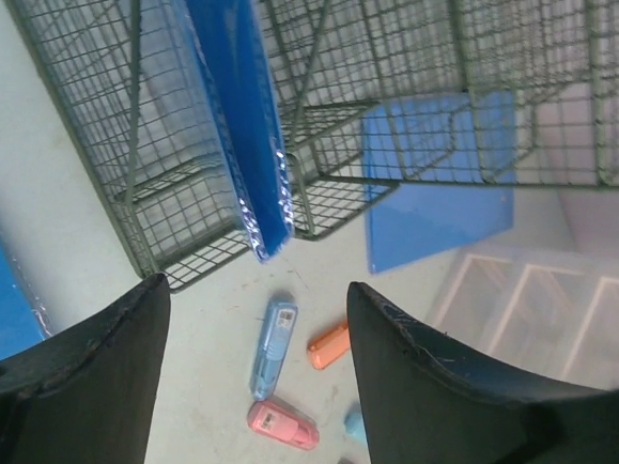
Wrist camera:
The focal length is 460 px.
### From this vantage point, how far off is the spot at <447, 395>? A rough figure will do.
7 centimetres

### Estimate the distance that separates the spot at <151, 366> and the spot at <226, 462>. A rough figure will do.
30 centimetres

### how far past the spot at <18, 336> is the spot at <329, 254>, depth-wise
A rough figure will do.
17 centimetres

